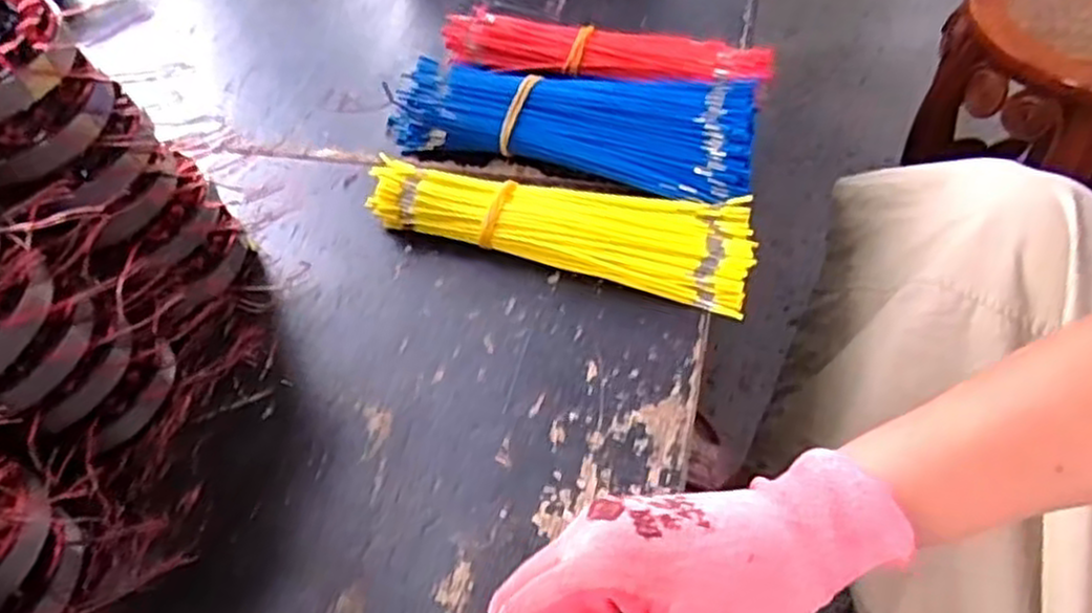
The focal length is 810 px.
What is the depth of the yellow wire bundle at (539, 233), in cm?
49.9
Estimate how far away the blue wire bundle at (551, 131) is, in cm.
54.8
